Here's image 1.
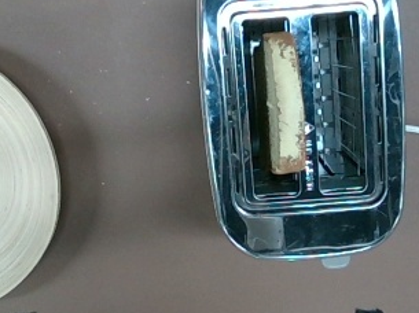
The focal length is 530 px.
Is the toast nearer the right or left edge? Right.
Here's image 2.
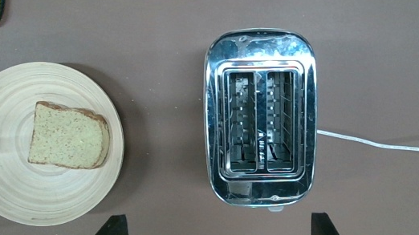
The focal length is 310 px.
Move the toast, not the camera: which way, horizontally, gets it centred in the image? Right.
